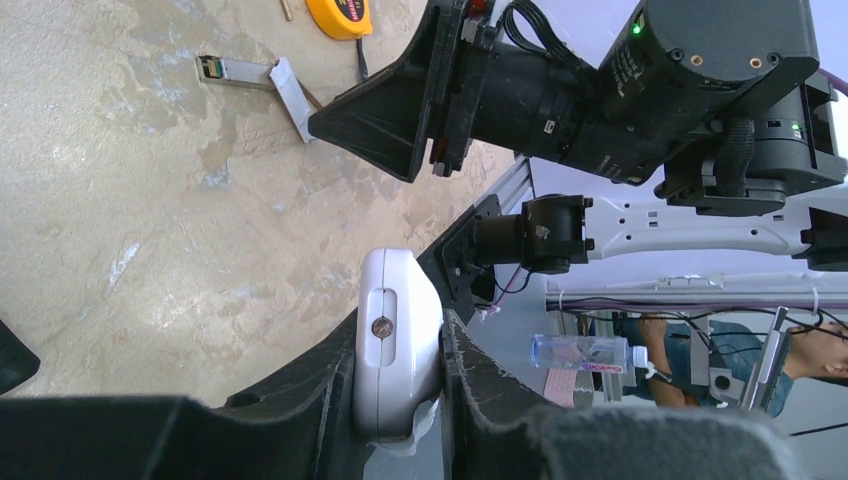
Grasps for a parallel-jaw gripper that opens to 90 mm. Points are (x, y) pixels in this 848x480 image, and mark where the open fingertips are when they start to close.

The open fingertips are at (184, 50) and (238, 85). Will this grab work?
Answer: No

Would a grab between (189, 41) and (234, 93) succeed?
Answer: No

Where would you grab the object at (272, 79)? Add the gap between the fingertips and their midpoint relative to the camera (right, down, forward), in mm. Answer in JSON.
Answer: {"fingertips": [[255, 108], [257, 40]], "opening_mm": 47, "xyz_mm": [-113, -110, 277]}

